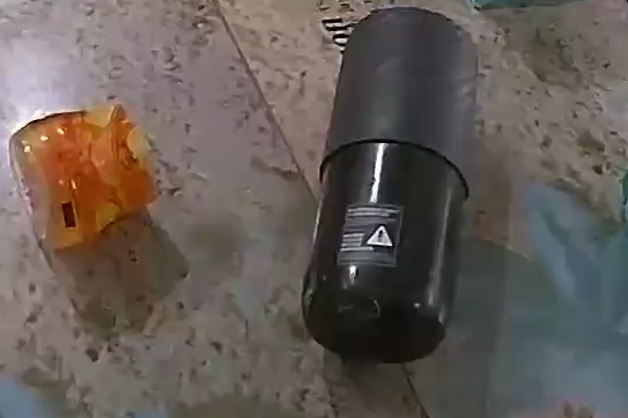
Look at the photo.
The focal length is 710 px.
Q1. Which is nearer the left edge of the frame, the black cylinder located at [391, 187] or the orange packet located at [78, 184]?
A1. the orange packet

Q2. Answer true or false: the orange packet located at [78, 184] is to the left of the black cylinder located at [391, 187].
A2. true

